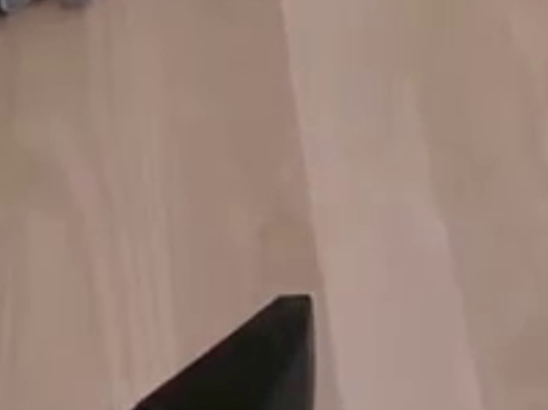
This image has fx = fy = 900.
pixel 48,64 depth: 308 millimetres.
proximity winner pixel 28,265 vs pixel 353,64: Pixel 28,265.
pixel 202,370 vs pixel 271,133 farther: Pixel 271,133.
